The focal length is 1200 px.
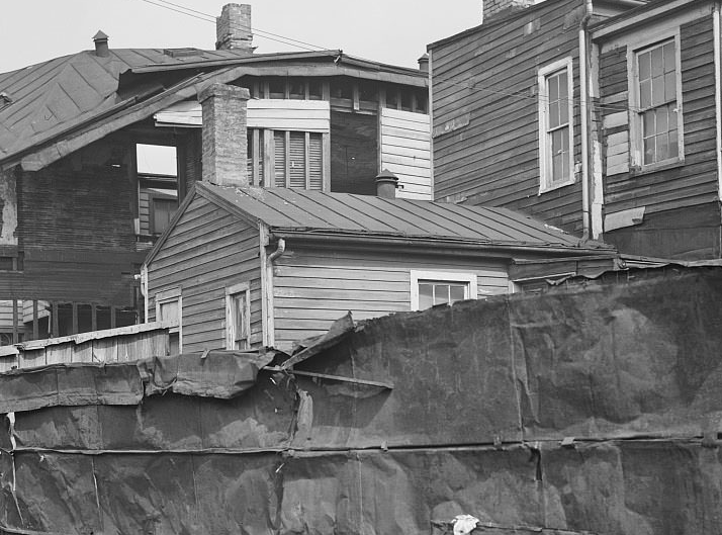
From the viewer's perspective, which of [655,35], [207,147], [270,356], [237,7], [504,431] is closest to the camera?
[504,431]

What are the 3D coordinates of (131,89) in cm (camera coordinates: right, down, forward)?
(-529, -411, 2781)

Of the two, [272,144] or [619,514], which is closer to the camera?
[619,514]

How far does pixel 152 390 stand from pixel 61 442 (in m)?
1.54

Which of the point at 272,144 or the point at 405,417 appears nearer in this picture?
the point at 405,417

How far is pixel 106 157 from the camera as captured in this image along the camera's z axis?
27864 millimetres

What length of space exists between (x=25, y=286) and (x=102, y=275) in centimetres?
184

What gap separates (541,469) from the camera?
6.29 meters

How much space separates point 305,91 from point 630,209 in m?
10.4

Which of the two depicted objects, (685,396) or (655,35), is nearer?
(685,396)

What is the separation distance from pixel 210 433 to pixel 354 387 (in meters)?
1.45

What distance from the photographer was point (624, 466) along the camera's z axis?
5888 mm

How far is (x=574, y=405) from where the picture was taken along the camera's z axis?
20.4 ft

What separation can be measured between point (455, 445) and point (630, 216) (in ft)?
40.5

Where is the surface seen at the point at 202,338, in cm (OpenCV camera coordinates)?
(-254, 114, 1936)

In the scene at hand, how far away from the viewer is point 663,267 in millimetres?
5993

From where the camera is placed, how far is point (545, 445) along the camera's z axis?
628 centimetres

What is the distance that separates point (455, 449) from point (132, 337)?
486 inches

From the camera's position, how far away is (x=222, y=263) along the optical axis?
18.6 meters

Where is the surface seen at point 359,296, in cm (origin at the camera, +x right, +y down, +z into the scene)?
(-2, 43, 1771)

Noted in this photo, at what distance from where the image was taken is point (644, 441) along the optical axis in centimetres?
582

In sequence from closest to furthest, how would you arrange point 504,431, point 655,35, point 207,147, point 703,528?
point 703,528, point 504,431, point 655,35, point 207,147

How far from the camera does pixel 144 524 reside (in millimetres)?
8976
